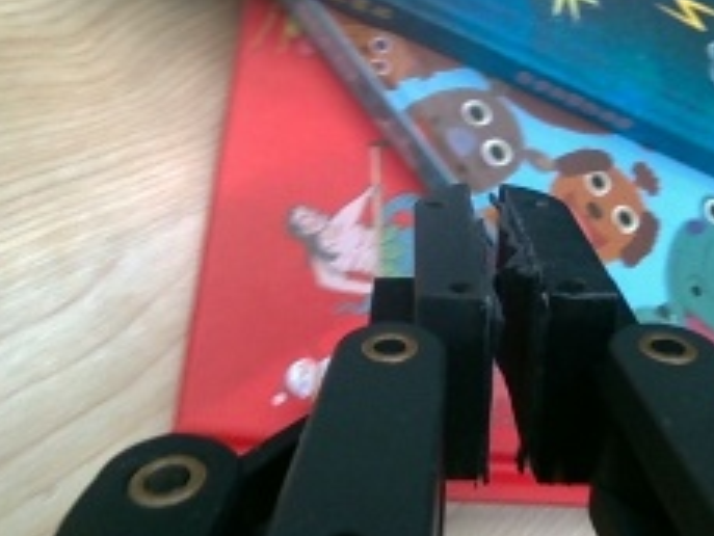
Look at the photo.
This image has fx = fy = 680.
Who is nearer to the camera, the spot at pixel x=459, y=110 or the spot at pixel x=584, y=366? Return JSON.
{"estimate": "spot at pixel x=584, y=366"}

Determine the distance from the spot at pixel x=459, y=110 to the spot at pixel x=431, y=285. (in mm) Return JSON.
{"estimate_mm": 72}

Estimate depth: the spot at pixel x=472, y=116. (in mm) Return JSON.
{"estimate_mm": 141}

